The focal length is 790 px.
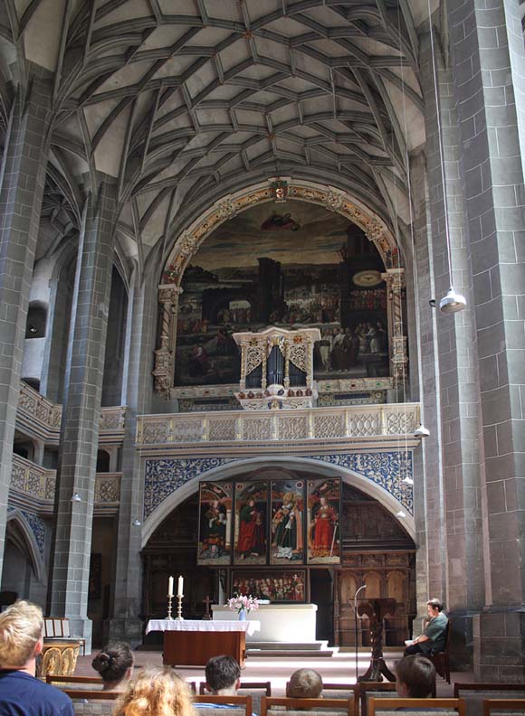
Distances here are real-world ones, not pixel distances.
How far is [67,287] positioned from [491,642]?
68.1ft

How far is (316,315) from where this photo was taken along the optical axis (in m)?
23.6

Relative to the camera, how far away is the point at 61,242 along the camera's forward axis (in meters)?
25.6

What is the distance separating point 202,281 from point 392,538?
9781 millimetres

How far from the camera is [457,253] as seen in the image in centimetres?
1333

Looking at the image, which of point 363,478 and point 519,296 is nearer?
point 519,296

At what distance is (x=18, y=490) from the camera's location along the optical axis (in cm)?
2048

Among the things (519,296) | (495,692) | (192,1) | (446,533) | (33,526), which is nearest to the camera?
(495,692)

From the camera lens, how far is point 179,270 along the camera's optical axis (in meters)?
25.0

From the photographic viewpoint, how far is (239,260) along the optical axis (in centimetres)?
2502

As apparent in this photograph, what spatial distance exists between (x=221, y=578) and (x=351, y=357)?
7.12m

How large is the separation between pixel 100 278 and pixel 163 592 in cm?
894

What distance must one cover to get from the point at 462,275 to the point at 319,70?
32.2 ft

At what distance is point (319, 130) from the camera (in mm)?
23031

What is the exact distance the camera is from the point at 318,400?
22562 millimetres

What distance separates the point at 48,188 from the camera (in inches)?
912

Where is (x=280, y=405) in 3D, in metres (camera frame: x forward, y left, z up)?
(21.78, -0.48, -1.31)

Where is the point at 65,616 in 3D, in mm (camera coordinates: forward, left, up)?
(16781, 4167, -5469)

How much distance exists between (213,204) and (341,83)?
647 centimetres

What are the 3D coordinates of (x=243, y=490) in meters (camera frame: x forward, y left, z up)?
(20.98, 0.49, -3.51)

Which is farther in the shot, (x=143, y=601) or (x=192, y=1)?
(x=143, y=601)

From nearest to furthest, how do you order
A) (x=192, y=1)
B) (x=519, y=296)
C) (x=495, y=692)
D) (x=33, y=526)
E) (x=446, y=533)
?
(x=495, y=692) → (x=519, y=296) → (x=446, y=533) → (x=192, y=1) → (x=33, y=526)

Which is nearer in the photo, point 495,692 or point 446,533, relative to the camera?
point 495,692
